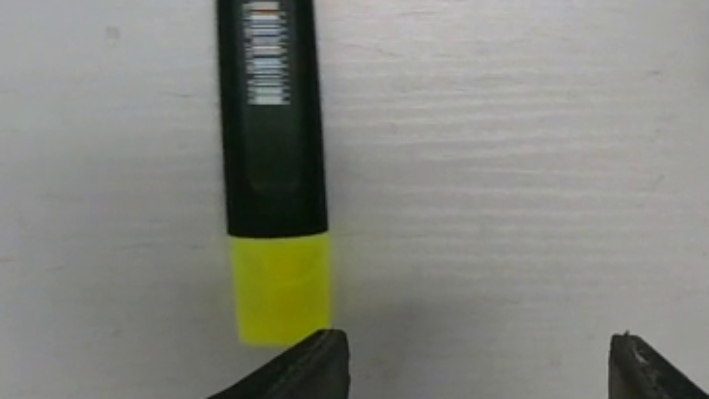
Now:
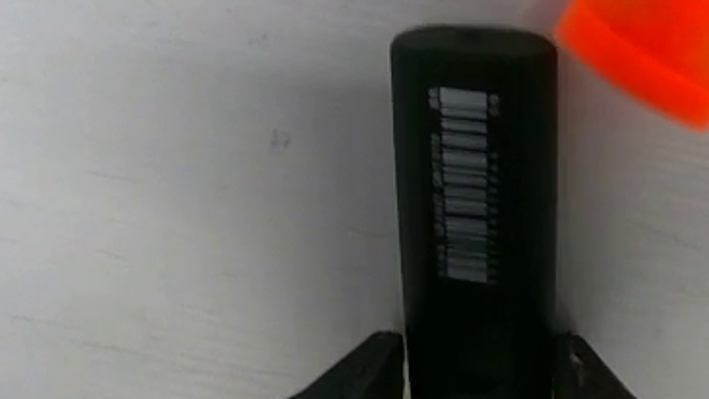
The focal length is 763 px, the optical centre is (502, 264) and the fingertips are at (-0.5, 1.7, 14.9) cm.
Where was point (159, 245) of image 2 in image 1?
[29, 145]
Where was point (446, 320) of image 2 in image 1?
[254, 148]
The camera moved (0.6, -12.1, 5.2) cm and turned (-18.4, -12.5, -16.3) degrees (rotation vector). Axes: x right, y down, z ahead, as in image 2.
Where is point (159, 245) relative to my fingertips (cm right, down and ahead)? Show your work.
Match in image 1: (29, 145)
Lens distortion: small
With the camera's turn undone = (29, 145) rotated by (18.4, 12.5, 16.3) degrees = (276, -214)
Shift in y = -214 - 245 = -459 px
Pixels from centre = -214 - 264 = -478 px
Depth = (focal length * move down - pixels from centre * move ahead) / shift = (763 * (-12.1) - (-478) * 5.2) / (-459) = (-9232.3 - (-2485.6)) / (-459) = -6746.7 / (-459) = 14.7 cm
Right of the camera = (x - centre x) * depth / focal length = (159 - 502) * 14.7 / 763 = -6.6 cm
Down from the camera = (y - centre y) * depth / focal length = (245 - 264) * 14.7 / 763 = -0.4 cm
Offset = (right, down, depth) - fingertips = (-6.6, -0.4, 14.7) - (-0.5, 1.7, 14.9) = (-6.1, -2.1, -0.2) cm
Would the fingertips close on that exact spot? no
